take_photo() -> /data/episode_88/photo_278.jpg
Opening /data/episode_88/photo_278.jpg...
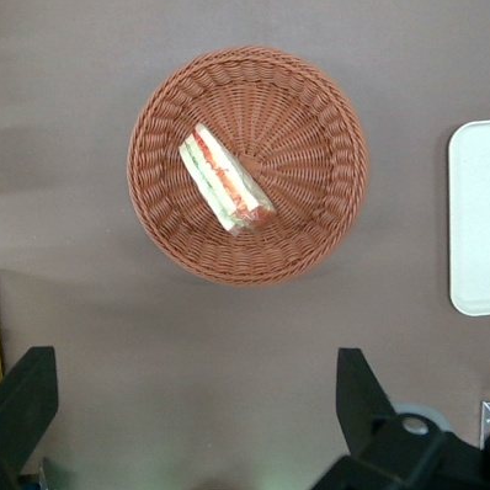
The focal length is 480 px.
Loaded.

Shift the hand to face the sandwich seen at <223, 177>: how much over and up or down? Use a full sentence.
The sideways and vertical offset from the gripper's axis to the sandwich seen at <223, 177> is 0 millimeters right and 16 millimeters up.
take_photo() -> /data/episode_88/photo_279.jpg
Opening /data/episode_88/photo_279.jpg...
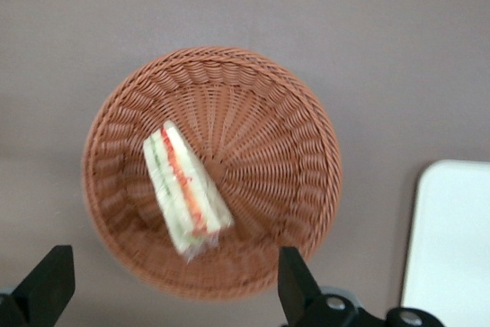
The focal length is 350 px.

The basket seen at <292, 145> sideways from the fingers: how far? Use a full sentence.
The lateral shift required before the jaws line up with the basket seen at <292, 145> is 122 millimeters right.
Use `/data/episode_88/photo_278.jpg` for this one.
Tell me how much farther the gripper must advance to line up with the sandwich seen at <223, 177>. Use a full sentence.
The axial distance from the jaws to the sandwich seen at <223, 177> is 389 millimeters.
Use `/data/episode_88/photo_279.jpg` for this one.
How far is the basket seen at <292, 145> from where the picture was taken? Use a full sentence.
The basket seen at <292, 145> is at a depth of 431 millimeters.
